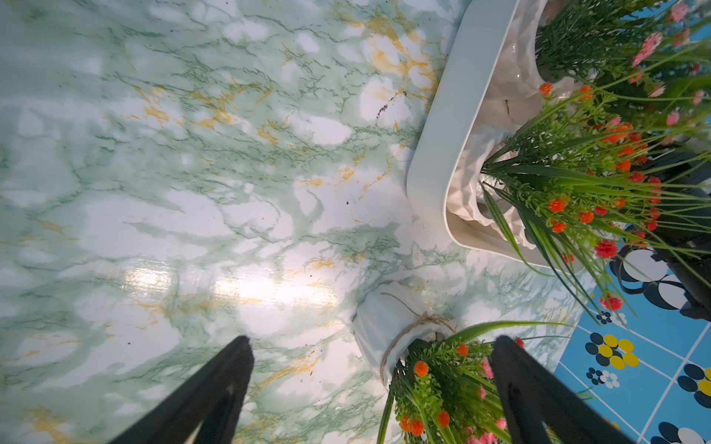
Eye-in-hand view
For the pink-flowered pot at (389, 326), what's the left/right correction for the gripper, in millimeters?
right 23 mm
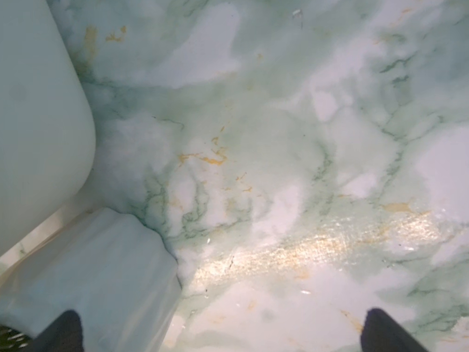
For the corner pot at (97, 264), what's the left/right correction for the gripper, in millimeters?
left 57 mm
